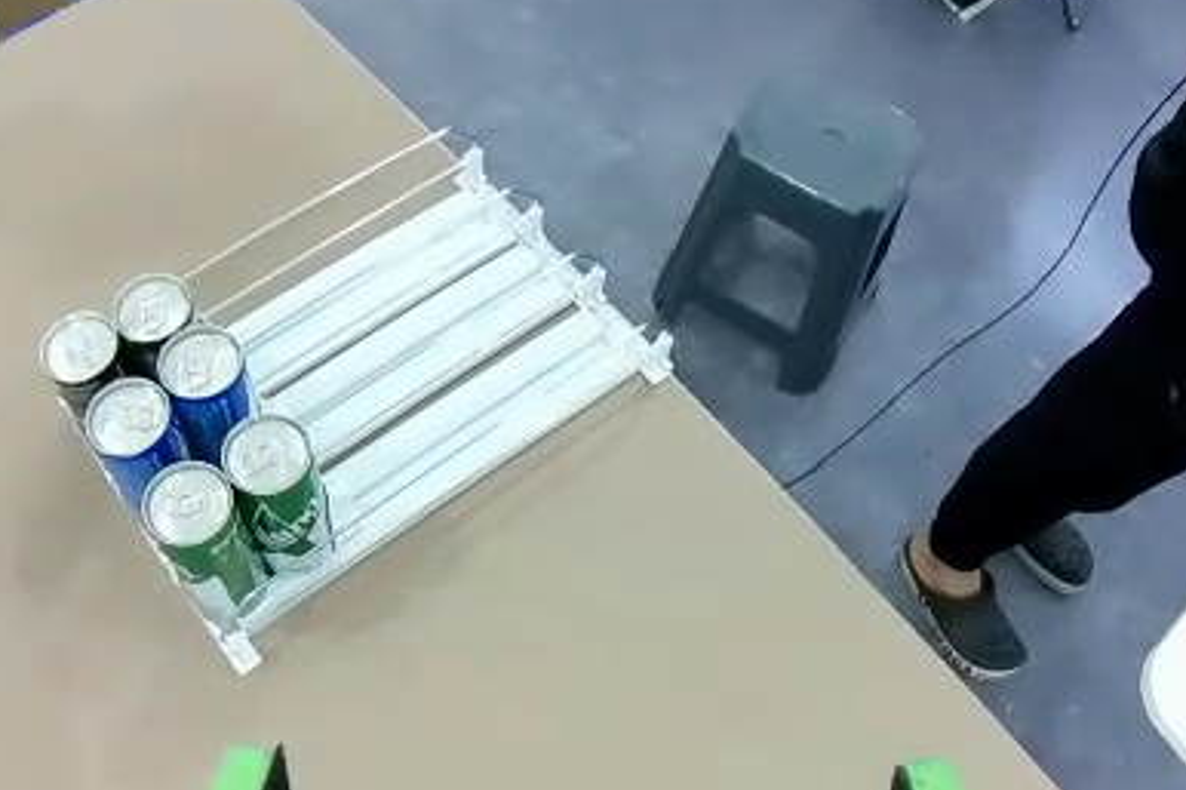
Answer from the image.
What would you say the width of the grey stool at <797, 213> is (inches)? 11.6
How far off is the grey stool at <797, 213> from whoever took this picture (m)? 1.570
